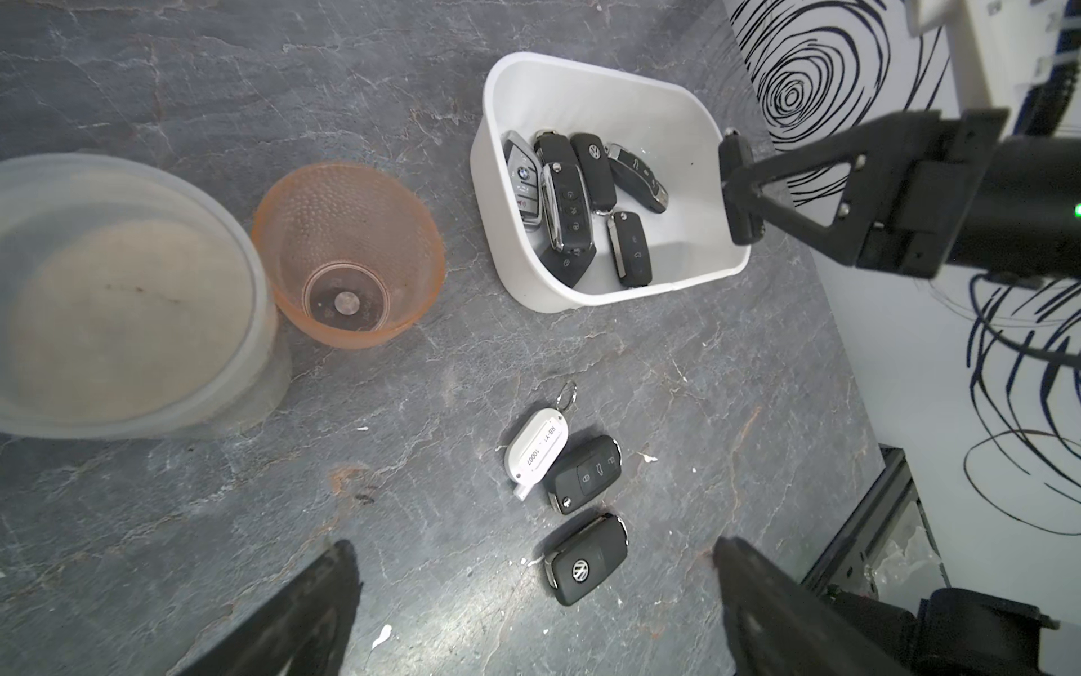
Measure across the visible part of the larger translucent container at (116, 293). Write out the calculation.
Actual size ≈ 6.5 cm
Opposite edges: (144, 165), (144, 437)
Size in pixels = 437 - 165 = 272 px
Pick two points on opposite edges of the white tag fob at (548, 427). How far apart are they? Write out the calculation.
Actual size ≈ 8.4 cm
Opposite edges: (513, 480), (576, 387)
Size in pixels = √((576 - 513)² + (480 - 387)²) = 112 px
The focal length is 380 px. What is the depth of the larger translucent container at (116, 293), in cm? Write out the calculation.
Depth = focal length × actual size / size in pixels = 380 × 6.5 / 272 = 9.1 cm
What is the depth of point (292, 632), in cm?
7.0
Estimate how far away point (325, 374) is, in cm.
21.5
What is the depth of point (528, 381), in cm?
27.9
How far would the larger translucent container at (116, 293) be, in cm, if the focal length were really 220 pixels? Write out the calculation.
Depth = focal length × actual size / size in pixels = 220 × 6.5 / 272 = 5.3 cm
